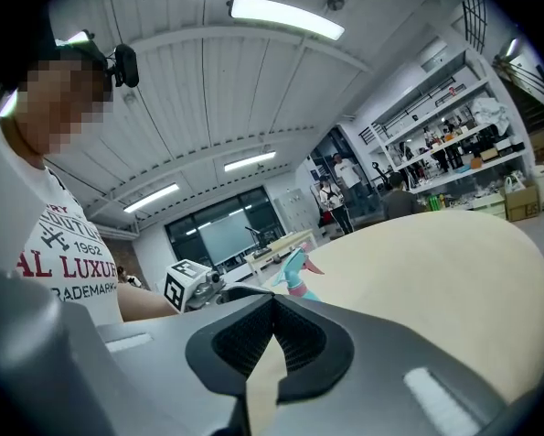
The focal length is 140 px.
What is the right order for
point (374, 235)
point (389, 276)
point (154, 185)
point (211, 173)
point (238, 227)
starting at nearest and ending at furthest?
point (389, 276), point (374, 235), point (154, 185), point (211, 173), point (238, 227)

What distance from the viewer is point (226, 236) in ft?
14.050

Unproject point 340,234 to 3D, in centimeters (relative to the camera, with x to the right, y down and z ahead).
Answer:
(188.6, 45.5, 354.6)

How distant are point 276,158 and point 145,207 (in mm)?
3881

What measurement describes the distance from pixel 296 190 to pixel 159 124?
3.902m

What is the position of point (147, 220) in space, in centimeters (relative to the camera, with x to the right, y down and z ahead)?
(-372.6, 2.5, 333.9)

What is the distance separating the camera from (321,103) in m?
2.348

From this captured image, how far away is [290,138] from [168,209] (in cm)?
389.7

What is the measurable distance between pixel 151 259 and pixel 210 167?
3.243 meters

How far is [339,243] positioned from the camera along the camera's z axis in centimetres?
77.4

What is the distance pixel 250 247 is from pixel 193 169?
282.6 cm

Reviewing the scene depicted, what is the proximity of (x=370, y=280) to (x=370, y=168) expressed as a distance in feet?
24.260

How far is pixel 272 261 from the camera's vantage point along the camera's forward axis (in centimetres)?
415.1

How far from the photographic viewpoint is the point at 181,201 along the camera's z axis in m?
3.724

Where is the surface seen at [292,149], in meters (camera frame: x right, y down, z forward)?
(0.597, -2.049, 3.915)

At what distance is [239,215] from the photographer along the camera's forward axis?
4.541 meters

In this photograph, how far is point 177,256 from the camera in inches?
146.21

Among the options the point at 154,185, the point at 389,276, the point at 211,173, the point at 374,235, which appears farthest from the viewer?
the point at 211,173

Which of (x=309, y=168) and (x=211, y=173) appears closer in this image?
(x=211, y=173)

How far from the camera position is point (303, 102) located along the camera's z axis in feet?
7.172

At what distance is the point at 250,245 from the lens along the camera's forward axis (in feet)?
14.568

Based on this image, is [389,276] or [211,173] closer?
[389,276]

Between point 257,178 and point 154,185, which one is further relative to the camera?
point 257,178
